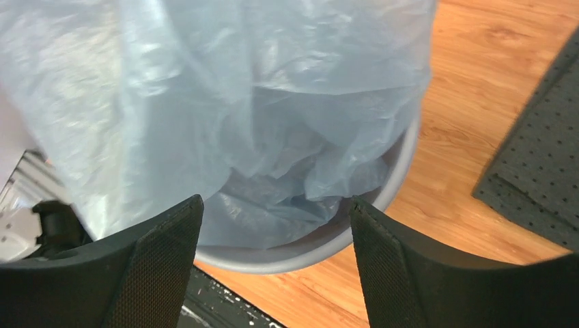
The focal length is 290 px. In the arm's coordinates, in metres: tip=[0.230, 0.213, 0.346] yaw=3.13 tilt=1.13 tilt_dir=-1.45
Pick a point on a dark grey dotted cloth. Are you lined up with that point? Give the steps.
Dark grey dotted cloth: at (527, 187)
Spot straight below the gripper: (341, 225)
Gap right in the picture ≈ 0.243 m
Gap up in the picture ≈ 0.044 m
Picture right, in the arm's axes = (cos(yaw), sin(yaw)) = (cos(3.13), sin(3.13)) = (-1.000, 0.012)
Picture up, in the arm's axes = (-sin(yaw), cos(yaw)) = (-0.012, -1.000)
Move = gap right × picture right + gap up × picture up = 0.243 × (-1.000, 0.012) + 0.044 × (-0.012, -1.000) = (-0.244, -0.041) m
Target = tip + move = (0.230, 0.213) + (-0.244, -0.041) = (-0.014, 0.172) m
Distance to move = √((-0.244)² + (-0.041)²) = 0.247 m
Lined up (within 0.02 m)? 0.247 ≥ 0.02, so no
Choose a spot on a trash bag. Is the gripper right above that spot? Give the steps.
Trash bag: at (145, 123)
Spot straight below the gripper: (341, 225)
Gap right in the picture ≈ -0.063 m
Gap up in the picture ≈ 0.039 m
Picture right, in the arm's axes = (cos(yaw), sin(yaw)) = (cos(3.13), sin(3.13)) = (-1.000, 0.012)
Picture up, in the arm's axes = (-sin(yaw), cos(yaw)) = (-0.012, -1.000)
Move = gap right × picture right + gap up × picture up = -0.063 × (-1.000, 0.012) + 0.039 × (-0.012, -1.000) = (0.063, -0.040) m
Target = tip + move = (0.230, 0.213) + (0.063, -0.040) = (0.293, 0.173) m
Distance to move = √(0.063² + (-0.040)²) = 0.075 m
Lined up (within 0.02 m)? 0.075 ≥ 0.02, so no
